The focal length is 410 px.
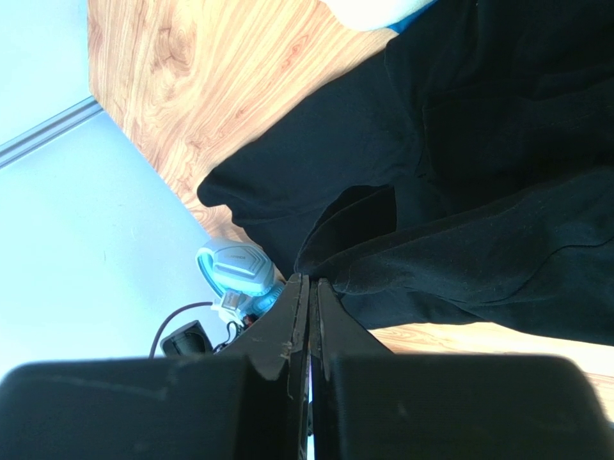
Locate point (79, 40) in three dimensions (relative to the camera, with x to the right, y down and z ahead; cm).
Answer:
(-37.2, -31.0, 67.2)

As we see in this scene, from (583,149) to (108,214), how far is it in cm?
91.6

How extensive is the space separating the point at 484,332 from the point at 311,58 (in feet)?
1.06

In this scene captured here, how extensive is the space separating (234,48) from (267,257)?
40.3 cm

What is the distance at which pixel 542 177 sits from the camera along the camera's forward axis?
0.25 m

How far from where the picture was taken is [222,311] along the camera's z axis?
28.31 inches

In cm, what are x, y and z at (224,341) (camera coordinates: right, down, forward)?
(-19.7, 26.8, 99.2)

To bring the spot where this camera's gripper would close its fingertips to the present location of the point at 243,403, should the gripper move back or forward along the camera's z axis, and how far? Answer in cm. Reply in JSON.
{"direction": "back", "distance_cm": 11.4}

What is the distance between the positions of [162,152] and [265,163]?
357 millimetres

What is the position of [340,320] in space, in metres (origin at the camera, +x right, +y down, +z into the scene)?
(0.008, 0.021, 0.095)

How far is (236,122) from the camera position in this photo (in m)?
0.51

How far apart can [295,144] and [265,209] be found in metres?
0.17

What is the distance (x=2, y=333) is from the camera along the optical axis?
81.7cm

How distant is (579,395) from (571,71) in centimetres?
21.9

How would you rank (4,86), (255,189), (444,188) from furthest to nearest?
(4,86) > (255,189) > (444,188)

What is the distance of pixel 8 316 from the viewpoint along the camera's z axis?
2.703ft

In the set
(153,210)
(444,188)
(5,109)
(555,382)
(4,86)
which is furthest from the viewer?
(153,210)

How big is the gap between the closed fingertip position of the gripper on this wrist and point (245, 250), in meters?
0.62

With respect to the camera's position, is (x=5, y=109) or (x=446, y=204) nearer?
(x=446, y=204)

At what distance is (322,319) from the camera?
0.10 m

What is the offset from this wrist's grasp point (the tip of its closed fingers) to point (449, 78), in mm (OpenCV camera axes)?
(83, -106, 92)

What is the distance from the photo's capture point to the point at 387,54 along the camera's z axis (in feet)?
0.84

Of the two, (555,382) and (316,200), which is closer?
(555,382)

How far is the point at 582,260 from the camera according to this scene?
0.27 m

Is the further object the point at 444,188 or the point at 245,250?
the point at 245,250

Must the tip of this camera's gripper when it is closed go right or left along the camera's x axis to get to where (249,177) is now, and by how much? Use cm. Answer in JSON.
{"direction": "left", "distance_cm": 7.9}

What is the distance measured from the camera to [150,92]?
628 millimetres
